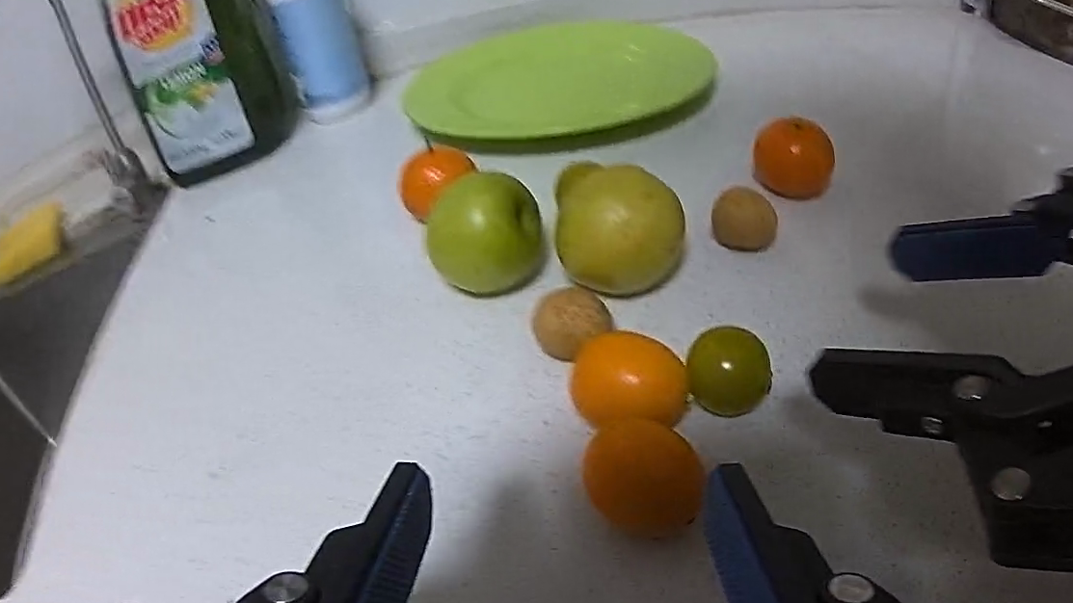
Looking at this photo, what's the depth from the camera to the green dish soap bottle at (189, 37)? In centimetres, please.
32.0 cm
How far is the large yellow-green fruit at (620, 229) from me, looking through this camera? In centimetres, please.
21.4 cm
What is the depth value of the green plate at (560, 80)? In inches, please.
16.3 in
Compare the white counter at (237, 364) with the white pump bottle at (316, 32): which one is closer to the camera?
the white counter
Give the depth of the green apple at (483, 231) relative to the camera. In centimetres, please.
22.3 cm
